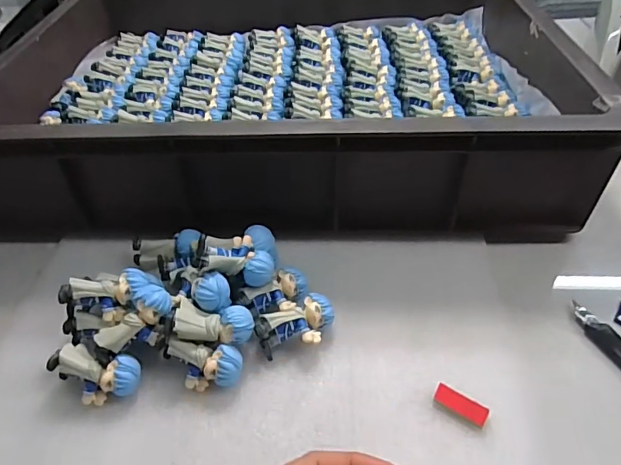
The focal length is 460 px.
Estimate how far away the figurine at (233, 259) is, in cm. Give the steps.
Endpoints: (194, 247), (275, 273)
Real size: about 6.7 cm
Apparent size = sqrt((275 - 194)^2 + (273 - 247)^2) = 85 px
Distance = focal length * real size / apparent size = 460 * 6.7 / 85 = 36.3 cm
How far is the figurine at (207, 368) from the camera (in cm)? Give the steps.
Endpoints: (163, 356), (243, 365)
Real size: about 5.8 cm
Apparent size = sqrt((243 - 163)^2 + (365 - 356)^2) = 81 px
Distance = focal length * real size / apparent size = 460 * 5.8 / 81 = 32.9 cm
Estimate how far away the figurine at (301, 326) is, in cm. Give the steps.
Endpoints: (259, 342), (333, 309)
Real size: about 6.3 cm
Apparent size = sqrt((333 - 259)^2 + (342 - 309)^2) = 81 px
Distance = focal length * real size / apparent size = 460 * 6.3 / 81 = 35.8 cm
